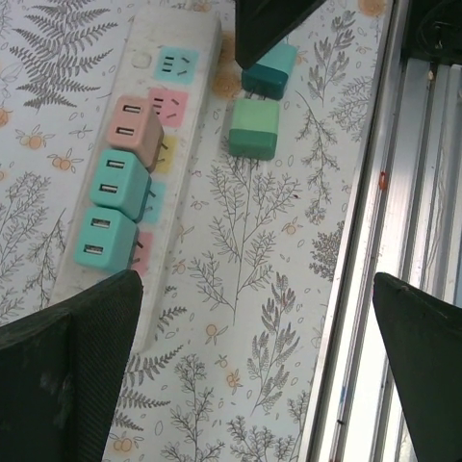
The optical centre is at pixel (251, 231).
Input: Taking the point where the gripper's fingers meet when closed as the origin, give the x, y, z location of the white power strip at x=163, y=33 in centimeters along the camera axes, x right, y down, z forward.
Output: (-8.1, -19.6, 18.5)
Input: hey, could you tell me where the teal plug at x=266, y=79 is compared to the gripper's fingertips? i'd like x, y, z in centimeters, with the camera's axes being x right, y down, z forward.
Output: (1.1, -15.4, 18.4)
